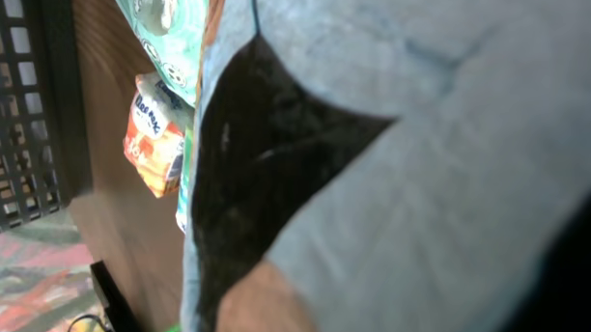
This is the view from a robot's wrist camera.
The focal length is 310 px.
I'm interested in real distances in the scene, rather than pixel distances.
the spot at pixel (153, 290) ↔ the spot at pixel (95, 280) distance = 27.5 centimeters
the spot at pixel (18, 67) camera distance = 33.2 centimeters
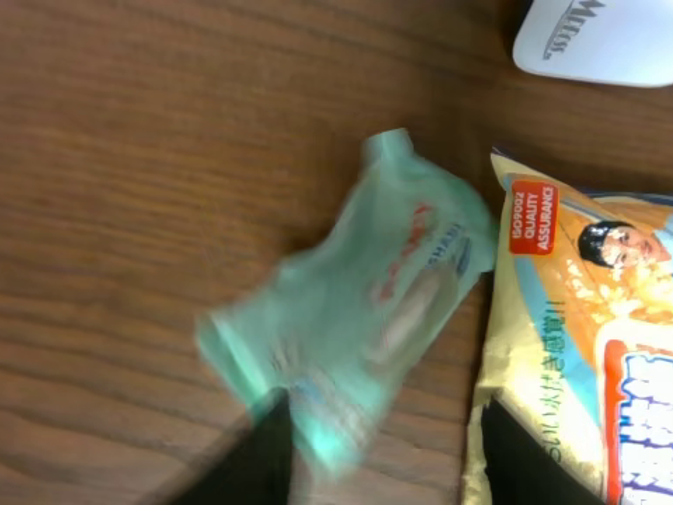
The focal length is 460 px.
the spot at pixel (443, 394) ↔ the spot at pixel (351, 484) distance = 5.3 centimeters
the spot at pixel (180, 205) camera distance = 20.0 centimeters
